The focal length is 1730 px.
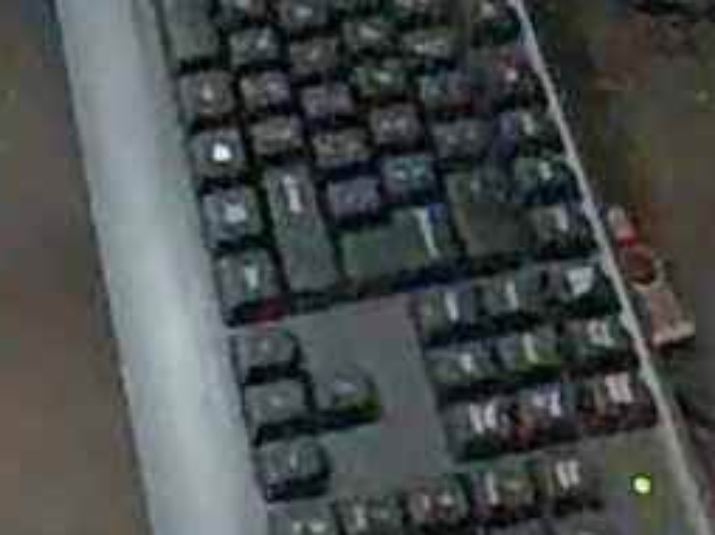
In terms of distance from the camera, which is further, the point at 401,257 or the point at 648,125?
the point at 648,125

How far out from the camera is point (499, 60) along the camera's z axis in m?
0.589

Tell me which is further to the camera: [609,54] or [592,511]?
[609,54]

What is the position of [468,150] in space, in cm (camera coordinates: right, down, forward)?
(3.6, -3.8, 57.1)

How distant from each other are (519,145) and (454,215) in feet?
0.110

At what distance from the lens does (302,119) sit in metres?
0.573

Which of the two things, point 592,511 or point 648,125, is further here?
point 648,125

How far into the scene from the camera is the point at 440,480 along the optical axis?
1.681 feet

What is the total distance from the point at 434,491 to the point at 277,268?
8.9 centimetres

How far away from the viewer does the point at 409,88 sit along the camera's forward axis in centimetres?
58.3

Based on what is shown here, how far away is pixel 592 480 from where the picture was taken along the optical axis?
51.6 cm

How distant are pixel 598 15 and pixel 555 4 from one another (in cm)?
1.8

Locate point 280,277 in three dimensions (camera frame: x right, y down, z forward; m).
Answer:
(-0.025, 0.003, 0.547)

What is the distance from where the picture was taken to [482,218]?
0.558 metres

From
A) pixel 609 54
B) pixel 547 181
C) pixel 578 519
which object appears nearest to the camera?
pixel 578 519

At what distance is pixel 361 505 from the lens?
1.667ft

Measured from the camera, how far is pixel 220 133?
1.855 feet

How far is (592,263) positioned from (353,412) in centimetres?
9.1

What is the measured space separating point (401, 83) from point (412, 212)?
0.171 ft

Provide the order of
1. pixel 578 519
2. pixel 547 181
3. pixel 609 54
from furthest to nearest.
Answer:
1. pixel 609 54
2. pixel 547 181
3. pixel 578 519

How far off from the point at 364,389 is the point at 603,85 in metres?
0.224

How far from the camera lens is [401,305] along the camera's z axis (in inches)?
21.40

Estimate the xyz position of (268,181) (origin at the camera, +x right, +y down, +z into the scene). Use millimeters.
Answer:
(-29, -28, 559)
